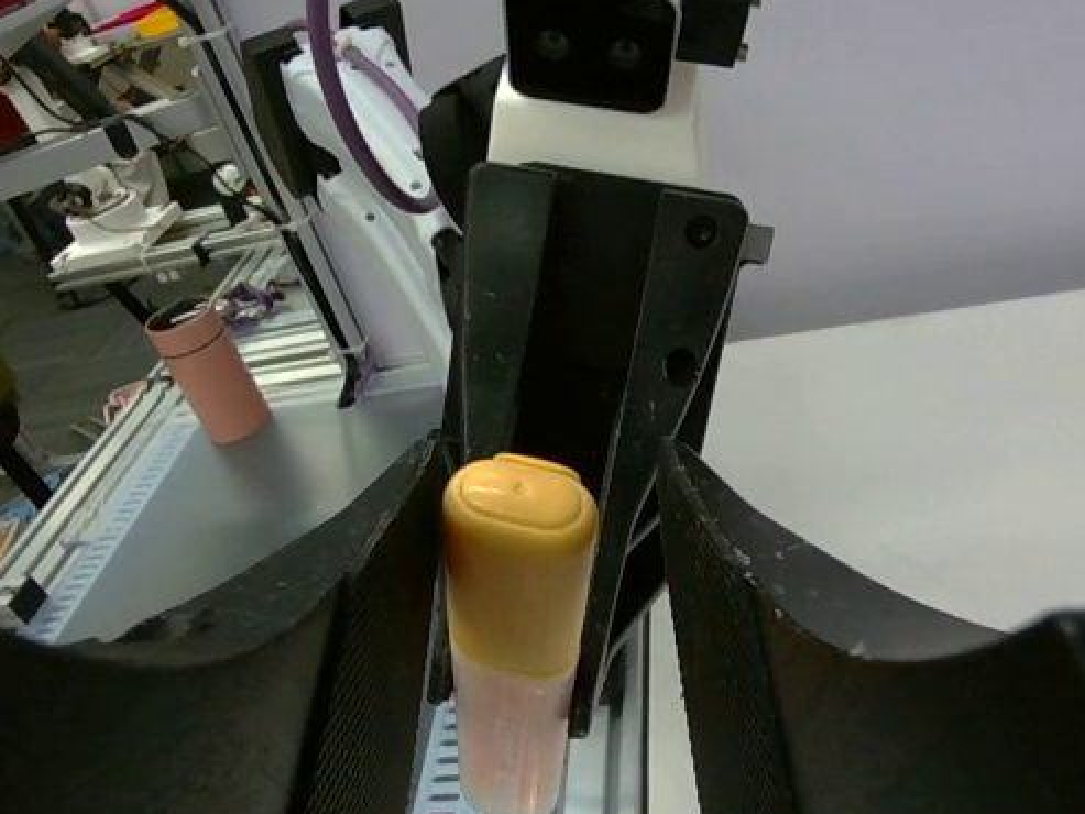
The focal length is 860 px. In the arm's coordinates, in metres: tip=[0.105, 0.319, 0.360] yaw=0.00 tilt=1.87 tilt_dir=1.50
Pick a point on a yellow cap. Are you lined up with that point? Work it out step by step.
Yellow cap: pixel (522, 515)
Going straight down, the gripper lands at: (600, 636)
Gap right in the image ~ -0.001 m
Gap up in the image ~ -0.023 m (measured in the arm's xy plane; from this camera angle, the point appears above the landing spot)
Image right, in the arm's axes = (cos(yaw), sin(yaw)) = (cos(0.00), sin(0.00)) = (1.000, 0.000)
Image up, in the arm's axes = (-sin(yaw), cos(yaw)) = (0.000, 1.000)
Move = gap right * image right + gap up * image up = -0.001 * (1.000, 0.000) + (-0.023) * (0.000, 1.000) = (-0.001, -0.023) m
Goal = tip + move = (0.105, 0.319) + (-0.001, -0.023) = (0.104, 0.296) m
Distance to move = sqrt((-0.001)**2 + (-0.023)**2) = 0.023 m
Lined up (within 0.02 m)? 0.023 >= 0.02, so no
